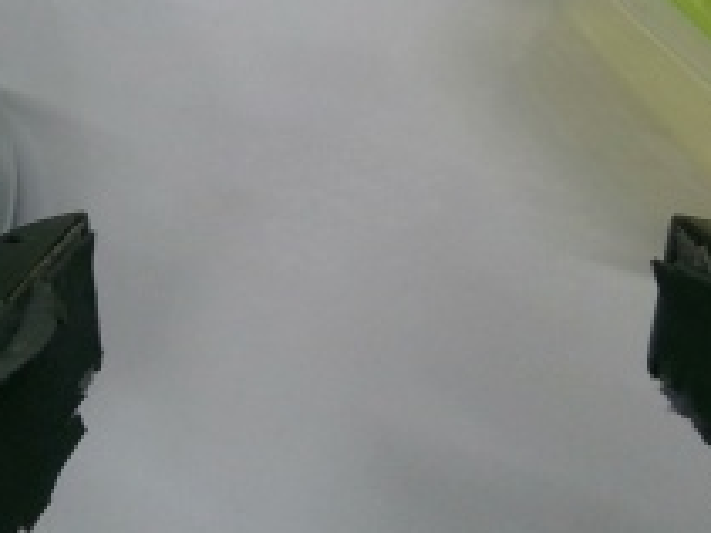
<question>Give me the depth of point (x=197, y=136). In cm, please. Round it. Digits only.</question>
<answer>21</answer>
<question>distance from point (x=459, y=517) to point (x=614, y=301), in cm? Round it. Digits only.</question>
<answer>6</answer>
<question>need distance point (x=197, y=136) to point (x=247, y=423)
In cm, please. Round it. Digits only.</question>
<answer>8</answer>
<question>From point (x=254, y=372), how far is point (x=638, y=210), in cm? Round it. Digits only.</question>
<answer>10</answer>
<question>which is deeper point (x=459, y=517) or point (x=638, y=210)</question>
<answer>point (x=638, y=210)</answer>
<question>Where along the depth axis is point (x=254, y=372), counting from the camera, in cm? Round it. Digits only.</question>
<answer>17</answer>
<question>Please report the distance between the lens and point (x=247, y=423). In cm, please. Round it. Digits only.</question>
<answer>17</answer>
